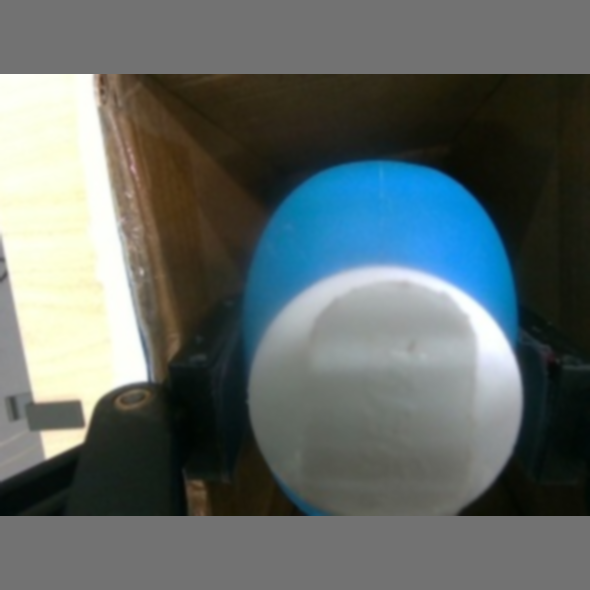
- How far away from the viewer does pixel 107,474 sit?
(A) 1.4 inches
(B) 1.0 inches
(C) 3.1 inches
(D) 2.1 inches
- D
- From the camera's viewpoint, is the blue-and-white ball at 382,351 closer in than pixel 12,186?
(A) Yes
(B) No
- A
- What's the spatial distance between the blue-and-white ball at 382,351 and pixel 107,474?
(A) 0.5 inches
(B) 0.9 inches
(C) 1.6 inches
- C
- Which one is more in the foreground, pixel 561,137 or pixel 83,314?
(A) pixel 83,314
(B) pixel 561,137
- B
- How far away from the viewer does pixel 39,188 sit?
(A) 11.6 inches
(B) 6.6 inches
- A
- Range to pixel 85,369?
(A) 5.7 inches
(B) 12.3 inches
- B
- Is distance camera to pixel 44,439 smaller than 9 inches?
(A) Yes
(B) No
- B
